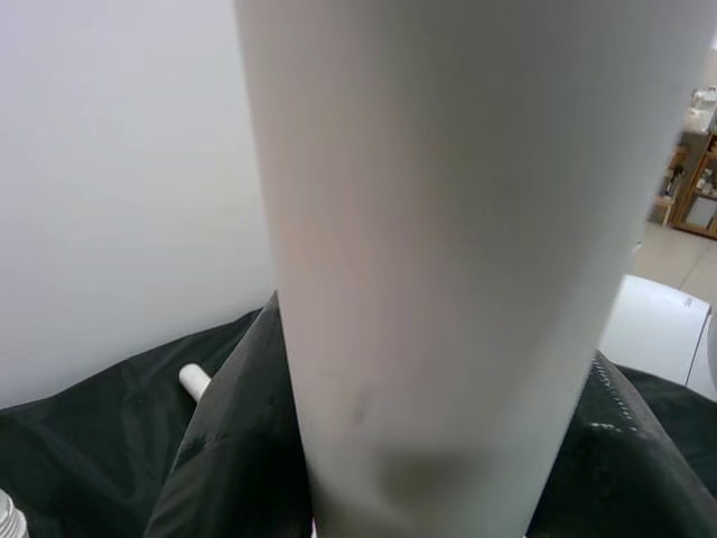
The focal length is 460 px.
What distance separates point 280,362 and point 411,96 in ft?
0.135

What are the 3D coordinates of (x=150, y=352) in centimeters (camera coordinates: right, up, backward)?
(-25.6, -10.0, -53.7)

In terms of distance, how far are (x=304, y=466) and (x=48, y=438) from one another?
0.500 meters

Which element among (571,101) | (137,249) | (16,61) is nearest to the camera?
(571,101)

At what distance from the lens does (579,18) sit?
0.042m

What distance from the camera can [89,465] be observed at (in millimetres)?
431

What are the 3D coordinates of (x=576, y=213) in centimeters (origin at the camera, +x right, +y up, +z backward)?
(2.4, 0.6, -5.1)

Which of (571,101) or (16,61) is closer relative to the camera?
(571,101)

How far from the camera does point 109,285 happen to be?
47.8 cm

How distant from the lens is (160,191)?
1.606 feet

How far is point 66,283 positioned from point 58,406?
13.0cm

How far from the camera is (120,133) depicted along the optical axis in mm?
443

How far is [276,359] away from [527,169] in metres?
0.043

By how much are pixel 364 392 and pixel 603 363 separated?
4.0cm

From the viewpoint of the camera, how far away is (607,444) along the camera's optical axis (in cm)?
6.1

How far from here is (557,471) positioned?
6.2 cm

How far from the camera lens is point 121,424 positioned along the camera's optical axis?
47.2 cm

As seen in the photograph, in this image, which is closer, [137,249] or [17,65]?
[17,65]

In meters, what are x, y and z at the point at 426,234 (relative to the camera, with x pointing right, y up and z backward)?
(0.007, 0.004, -0.052)

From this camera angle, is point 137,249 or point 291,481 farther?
point 137,249

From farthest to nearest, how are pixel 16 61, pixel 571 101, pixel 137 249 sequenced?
pixel 137 249, pixel 16 61, pixel 571 101

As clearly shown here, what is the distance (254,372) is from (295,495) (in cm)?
1.8

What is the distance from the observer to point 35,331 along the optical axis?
0.438 metres
